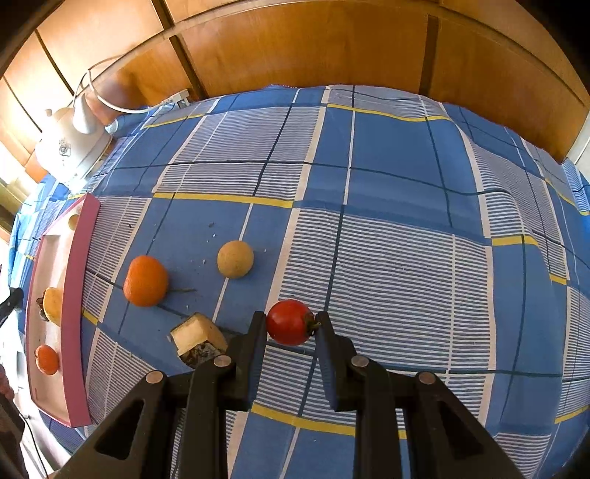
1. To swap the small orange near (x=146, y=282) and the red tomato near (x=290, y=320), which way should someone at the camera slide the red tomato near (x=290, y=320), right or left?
left
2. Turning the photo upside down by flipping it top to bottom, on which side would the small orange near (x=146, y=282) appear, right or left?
left
